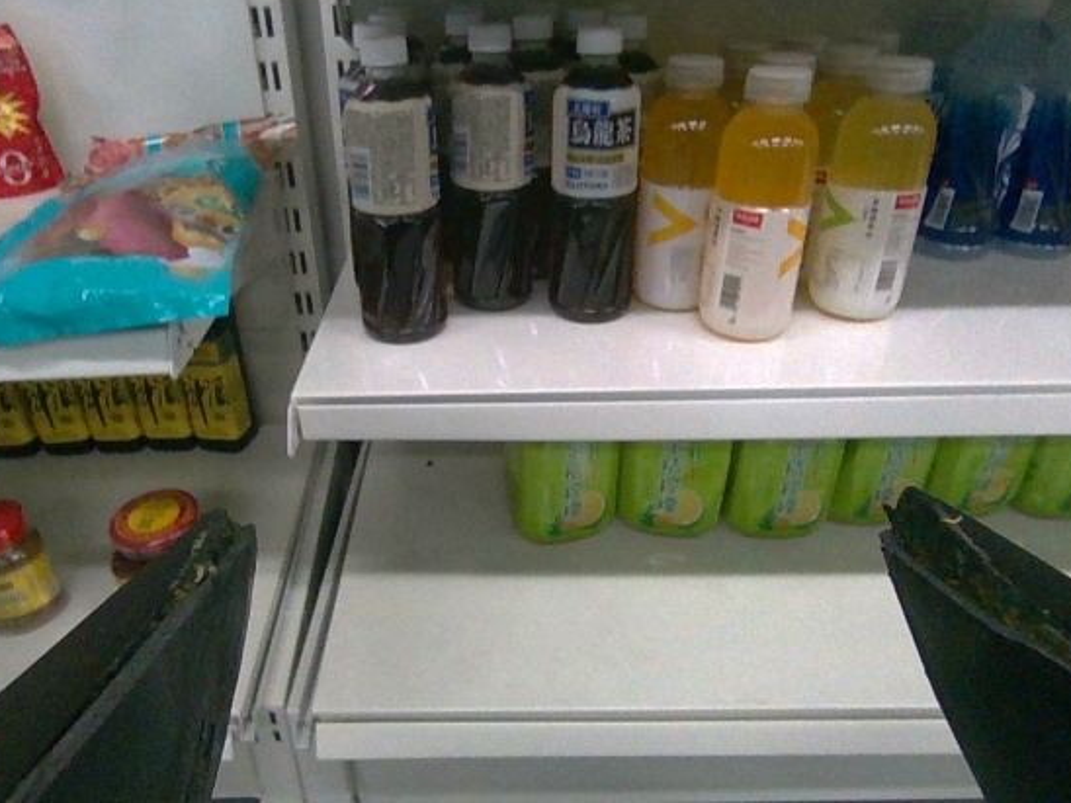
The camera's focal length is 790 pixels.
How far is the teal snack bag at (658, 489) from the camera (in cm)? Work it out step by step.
Actual size ≈ 9.7 cm
Endpoints: (620, 489), (724, 489)
Apparent size = 724 - 620 = 104 px
Depth = focal length × actual size / apparent size = 790 × 9.7 / 104 = 73.7 cm
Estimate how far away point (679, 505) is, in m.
0.75
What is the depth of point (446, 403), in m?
0.53
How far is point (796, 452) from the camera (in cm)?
69.8
